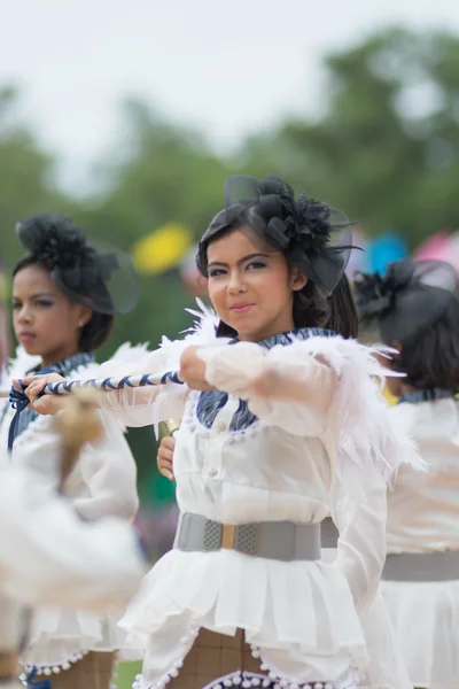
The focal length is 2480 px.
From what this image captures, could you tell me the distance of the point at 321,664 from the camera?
575cm

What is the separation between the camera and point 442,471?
911 cm

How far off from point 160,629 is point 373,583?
2.02 ft

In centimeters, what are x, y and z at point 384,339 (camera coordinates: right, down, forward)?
(60, -2, 948)

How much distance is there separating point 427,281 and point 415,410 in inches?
26.1

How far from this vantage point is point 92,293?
9047 millimetres

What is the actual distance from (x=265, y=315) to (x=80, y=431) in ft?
6.18

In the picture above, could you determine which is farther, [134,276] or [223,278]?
[134,276]

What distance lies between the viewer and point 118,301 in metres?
9.12

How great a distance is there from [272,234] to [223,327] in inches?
23.2

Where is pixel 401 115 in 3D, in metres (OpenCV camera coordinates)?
(4.49, -5.99, 64.75)

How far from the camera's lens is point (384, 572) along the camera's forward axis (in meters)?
9.27

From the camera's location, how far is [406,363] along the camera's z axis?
936 cm

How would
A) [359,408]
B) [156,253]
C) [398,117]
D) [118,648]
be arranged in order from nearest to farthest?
1. [359,408]
2. [118,648]
3. [156,253]
4. [398,117]

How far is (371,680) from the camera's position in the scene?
20.4 ft

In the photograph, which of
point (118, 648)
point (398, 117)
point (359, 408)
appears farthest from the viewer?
point (398, 117)

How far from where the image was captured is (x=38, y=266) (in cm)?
912

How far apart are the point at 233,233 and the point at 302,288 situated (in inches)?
11.4

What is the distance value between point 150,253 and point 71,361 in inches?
944

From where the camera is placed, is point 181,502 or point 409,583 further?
point 409,583

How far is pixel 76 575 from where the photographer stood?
4.12 meters

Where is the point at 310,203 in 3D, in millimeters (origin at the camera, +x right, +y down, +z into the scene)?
(212, -368, 6484)

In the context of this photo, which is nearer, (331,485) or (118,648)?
(331,485)
